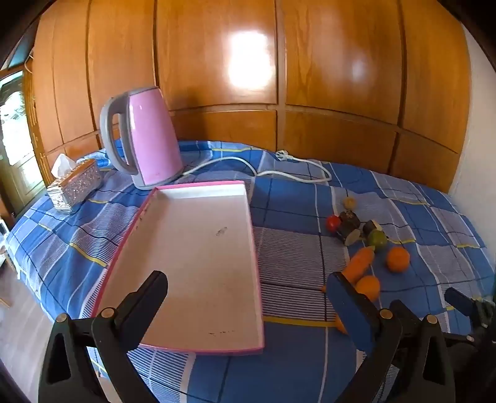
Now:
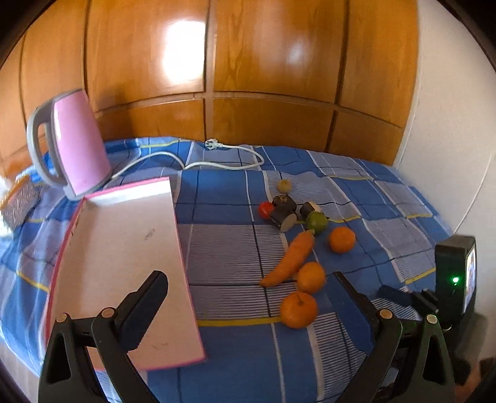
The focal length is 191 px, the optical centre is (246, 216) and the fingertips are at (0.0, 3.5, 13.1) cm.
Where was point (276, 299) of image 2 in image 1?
[333, 305]
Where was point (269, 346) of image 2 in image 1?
[320, 347]
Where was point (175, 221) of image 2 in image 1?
[249, 222]
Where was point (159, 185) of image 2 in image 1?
[234, 187]
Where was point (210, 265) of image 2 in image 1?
[278, 267]
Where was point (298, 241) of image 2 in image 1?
[359, 256]
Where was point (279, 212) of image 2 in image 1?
[345, 227]
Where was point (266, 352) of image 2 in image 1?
[317, 353]
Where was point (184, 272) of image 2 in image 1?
[256, 270]
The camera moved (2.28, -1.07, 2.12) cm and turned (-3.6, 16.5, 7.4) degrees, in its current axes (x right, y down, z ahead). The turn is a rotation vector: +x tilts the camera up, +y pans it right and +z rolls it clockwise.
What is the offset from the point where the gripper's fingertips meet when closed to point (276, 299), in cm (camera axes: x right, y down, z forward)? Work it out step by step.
Same point in image 1: (333, 305)
Lens distortion: too large to triangulate
Depth ≈ 19.8 cm
Right of the camera ≈ 3.3 cm
Down from the camera ≈ 9.3 cm
Offset = (right, down, depth) − fingertips = (3.3, 9.3, 19.8) − (0.0, 3.5, 13.1) = (3.3, 5.8, 6.7) cm
Would closing now pinch that exact spot? no
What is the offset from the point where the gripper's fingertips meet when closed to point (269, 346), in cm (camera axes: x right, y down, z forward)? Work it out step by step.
Same point in image 1: (320, 347)
Lens distortion: too large to triangulate
Depth ≈ 15.6 cm
Right of the camera ≈ 2.2 cm
Down from the camera ≈ 12.8 cm
Offset = (right, down, depth) − fingertips = (2.2, 12.8, 15.6) − (0.0, 3.5, 13.1) = (2.2, 9.3, 2.5) cm
Would closing now pinch that exact spot? no
